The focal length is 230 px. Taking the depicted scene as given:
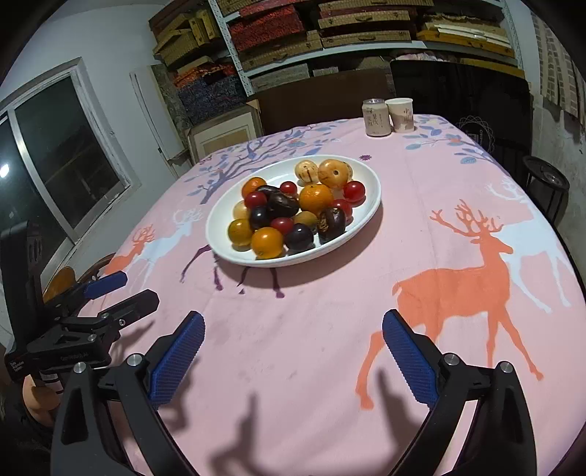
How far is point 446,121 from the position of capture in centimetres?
44.9

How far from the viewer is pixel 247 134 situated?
4.456ft

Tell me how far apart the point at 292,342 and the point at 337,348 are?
1.66 inches

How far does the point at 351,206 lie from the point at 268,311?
0.523 feet

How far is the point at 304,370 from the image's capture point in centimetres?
17.2

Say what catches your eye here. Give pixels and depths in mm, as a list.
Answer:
- paper cup (401, 114): 428 mm
- can (374, 117): 445 mm
- white plate (366, 176): 310 mm

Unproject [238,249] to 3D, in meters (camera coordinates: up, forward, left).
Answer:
(0.000, 0.298, 0.076)

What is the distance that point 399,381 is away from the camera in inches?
5.51

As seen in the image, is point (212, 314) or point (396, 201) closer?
point (212, 314)

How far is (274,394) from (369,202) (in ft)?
0.801

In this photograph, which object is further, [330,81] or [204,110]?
[204,110]

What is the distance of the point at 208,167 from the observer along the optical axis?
0.661 metres

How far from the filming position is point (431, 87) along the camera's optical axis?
82.9 cm

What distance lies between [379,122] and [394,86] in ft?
2.754

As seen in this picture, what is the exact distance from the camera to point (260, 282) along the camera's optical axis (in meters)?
0.260

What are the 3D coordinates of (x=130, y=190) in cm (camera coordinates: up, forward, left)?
(40.0, 119.7, 111.6)

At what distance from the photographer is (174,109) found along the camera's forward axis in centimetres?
135.4

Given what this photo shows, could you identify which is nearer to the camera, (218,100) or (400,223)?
(400,223)
